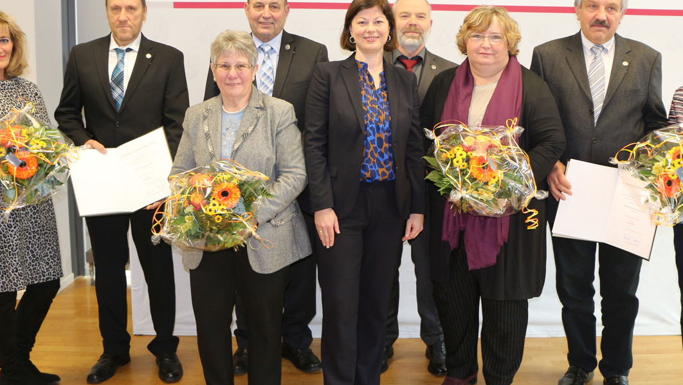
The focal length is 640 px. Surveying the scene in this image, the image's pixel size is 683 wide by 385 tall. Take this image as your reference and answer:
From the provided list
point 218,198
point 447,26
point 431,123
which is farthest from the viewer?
point 447,26

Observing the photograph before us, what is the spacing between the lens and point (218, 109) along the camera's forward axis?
2908 mm

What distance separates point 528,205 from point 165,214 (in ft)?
5.33

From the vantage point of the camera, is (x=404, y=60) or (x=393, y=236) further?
(x=404, y=60)

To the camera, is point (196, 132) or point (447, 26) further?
point (447, 26)

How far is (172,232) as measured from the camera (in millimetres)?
2662

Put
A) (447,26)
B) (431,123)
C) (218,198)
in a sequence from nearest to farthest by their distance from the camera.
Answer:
1. (218,198)
2. (431,123)
3. (447,26)

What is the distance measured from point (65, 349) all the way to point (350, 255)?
7.19ft

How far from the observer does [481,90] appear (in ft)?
9.76

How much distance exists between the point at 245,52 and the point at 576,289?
202 centimetres

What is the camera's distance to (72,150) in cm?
310

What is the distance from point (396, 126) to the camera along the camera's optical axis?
2.84 meters

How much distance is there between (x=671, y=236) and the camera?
14.0 feet

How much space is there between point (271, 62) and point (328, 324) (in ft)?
4.78

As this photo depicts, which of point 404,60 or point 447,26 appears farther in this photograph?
point 447,26

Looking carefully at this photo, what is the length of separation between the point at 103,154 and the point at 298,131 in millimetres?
1058

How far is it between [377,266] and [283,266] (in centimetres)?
43

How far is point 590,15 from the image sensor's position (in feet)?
10.1

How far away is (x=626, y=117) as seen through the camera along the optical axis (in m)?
3.05

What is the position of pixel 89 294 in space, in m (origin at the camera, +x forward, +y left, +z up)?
(5.23, 2.02, -0.82)

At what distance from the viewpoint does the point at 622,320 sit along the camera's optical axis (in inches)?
126

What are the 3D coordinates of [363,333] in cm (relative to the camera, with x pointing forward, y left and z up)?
(301, -10, -66)

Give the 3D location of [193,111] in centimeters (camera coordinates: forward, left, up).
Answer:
(295, 67, 37)
